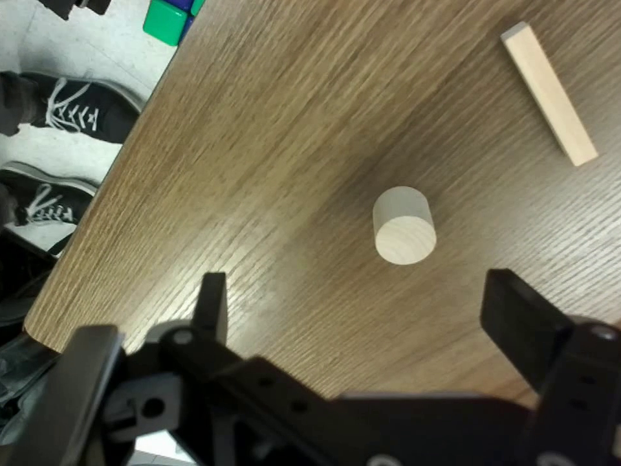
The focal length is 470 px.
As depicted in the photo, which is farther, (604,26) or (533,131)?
(533,131)

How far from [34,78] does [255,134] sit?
954mm

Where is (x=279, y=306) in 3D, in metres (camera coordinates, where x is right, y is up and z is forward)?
(-0.020, -0.048, 0.307)

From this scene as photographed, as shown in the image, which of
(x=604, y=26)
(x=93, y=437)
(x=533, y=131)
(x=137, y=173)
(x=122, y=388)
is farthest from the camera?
(x=137, y=173)

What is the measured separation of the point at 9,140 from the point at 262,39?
110.4 cm

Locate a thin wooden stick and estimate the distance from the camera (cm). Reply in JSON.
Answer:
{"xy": [550, 94], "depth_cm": 21.0}

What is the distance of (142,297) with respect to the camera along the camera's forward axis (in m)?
0.31

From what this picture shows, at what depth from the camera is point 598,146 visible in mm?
232

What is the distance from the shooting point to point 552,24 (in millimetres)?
204

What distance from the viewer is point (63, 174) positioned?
110.9cm

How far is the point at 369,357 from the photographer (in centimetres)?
32.4

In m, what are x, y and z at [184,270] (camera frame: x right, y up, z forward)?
(-0.081, -0.024, 0.297)

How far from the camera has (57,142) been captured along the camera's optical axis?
3.486 ft

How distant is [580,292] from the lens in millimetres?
278

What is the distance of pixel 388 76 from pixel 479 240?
0.342 ft

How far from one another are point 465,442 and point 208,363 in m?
0.05

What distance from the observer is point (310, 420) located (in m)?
0.08

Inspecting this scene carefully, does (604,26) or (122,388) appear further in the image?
(604,26)
